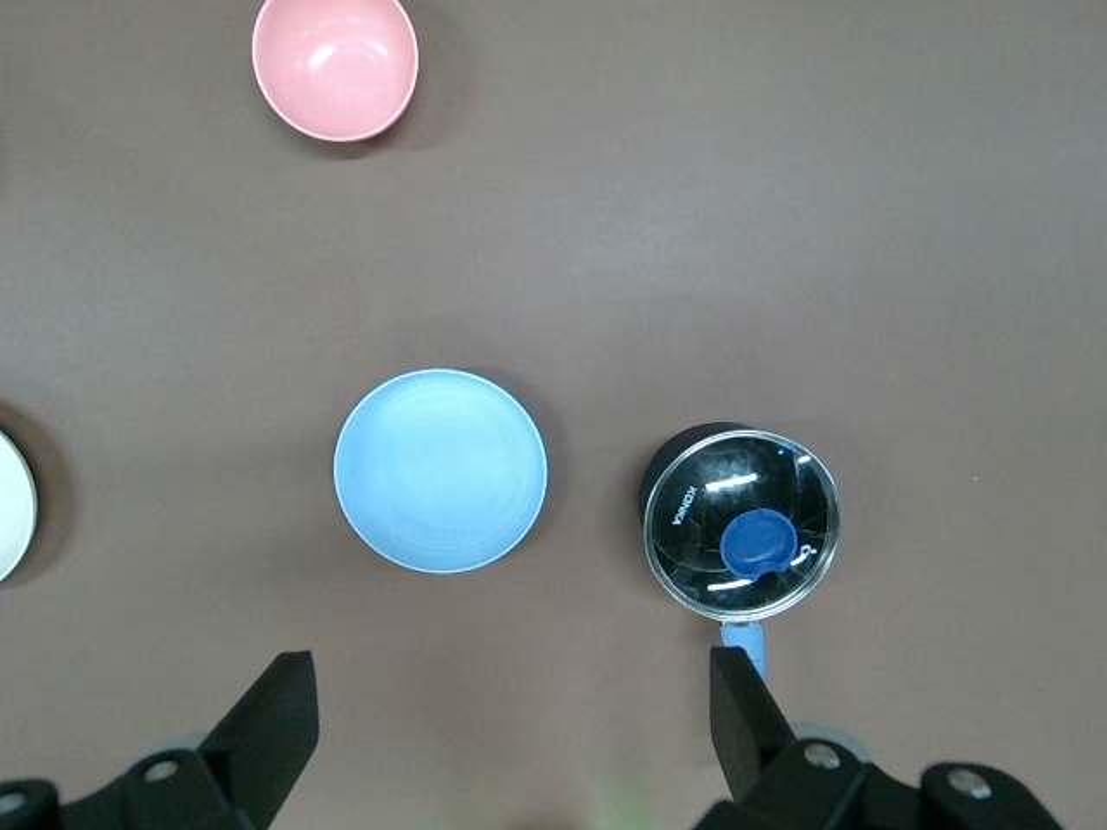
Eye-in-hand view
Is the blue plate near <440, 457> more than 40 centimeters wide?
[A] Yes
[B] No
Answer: B
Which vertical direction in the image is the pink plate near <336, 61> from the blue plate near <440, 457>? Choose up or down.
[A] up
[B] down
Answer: A
